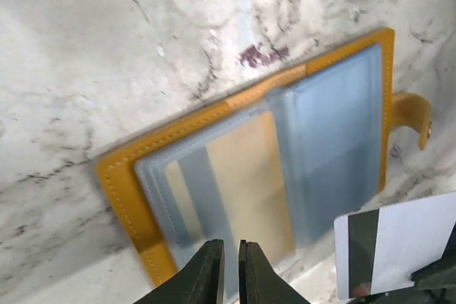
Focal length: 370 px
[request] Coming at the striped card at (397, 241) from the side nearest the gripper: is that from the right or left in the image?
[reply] Left.
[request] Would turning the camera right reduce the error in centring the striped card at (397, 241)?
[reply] Yes.
